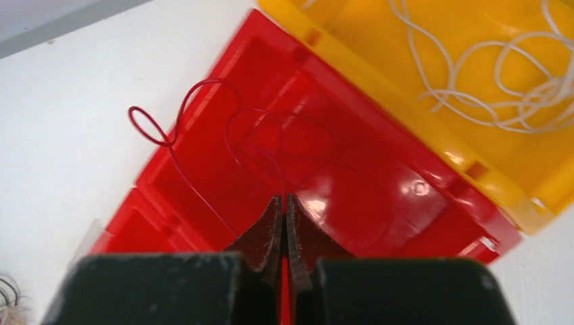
Question: How far is it from the fingertips to the red plastic bin near (381,193) (centimeters)? Format: JSON
Answer: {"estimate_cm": 8.3}

Question: What's the distance from my viewpoint to the yellow bin near (515,162) (centimeters)? Format: JSON
Answer: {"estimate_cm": 16.8}

Question: Left of the end effector or right of it, where's the yellow bin near (515,162)? Format: JSON
Answer: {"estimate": "right"}

